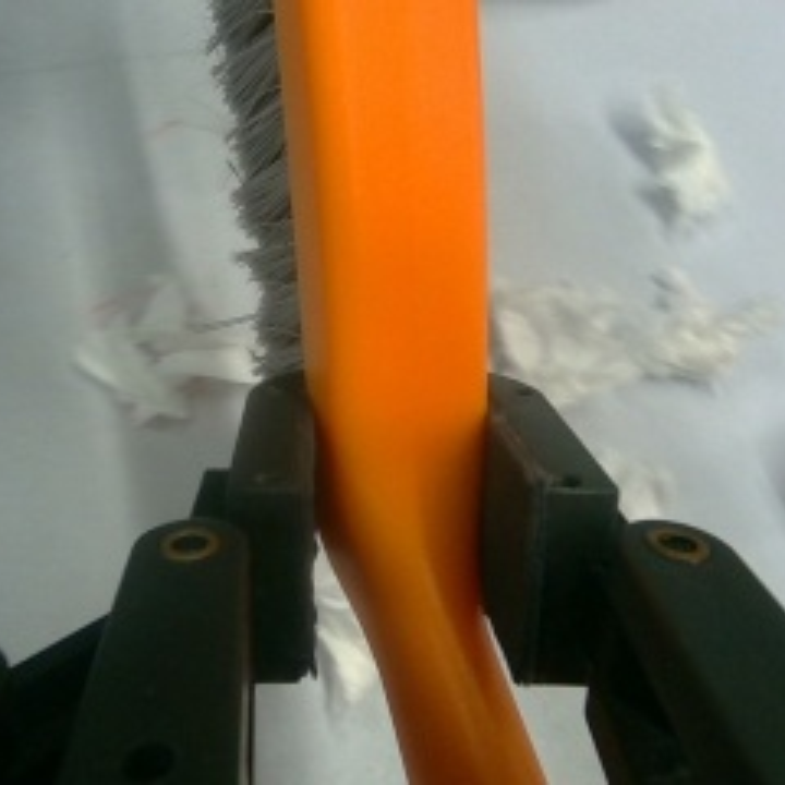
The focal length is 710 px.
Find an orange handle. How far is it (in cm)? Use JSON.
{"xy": [377, 57], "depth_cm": 8.1}
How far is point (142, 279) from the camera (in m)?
0.24
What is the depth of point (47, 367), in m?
0.22
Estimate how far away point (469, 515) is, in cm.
9.2
